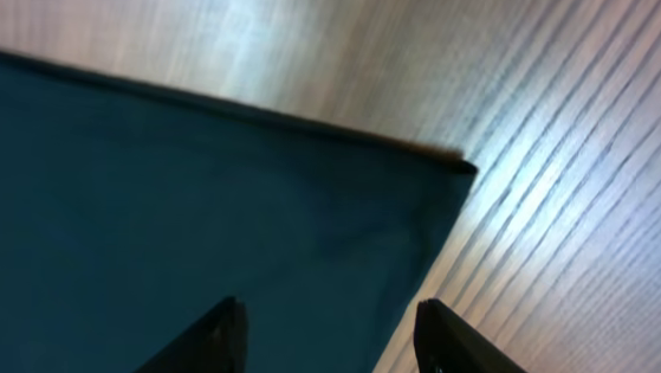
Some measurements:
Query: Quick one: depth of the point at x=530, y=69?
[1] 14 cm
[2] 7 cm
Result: 1
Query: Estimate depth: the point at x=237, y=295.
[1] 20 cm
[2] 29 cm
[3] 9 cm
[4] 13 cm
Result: 1
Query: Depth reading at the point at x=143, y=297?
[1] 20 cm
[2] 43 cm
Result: 1
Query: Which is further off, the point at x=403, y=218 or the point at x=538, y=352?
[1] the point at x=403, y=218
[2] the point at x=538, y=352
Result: 2
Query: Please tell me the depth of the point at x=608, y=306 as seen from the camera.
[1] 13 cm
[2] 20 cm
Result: 2
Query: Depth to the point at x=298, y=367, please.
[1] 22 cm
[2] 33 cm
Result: 1
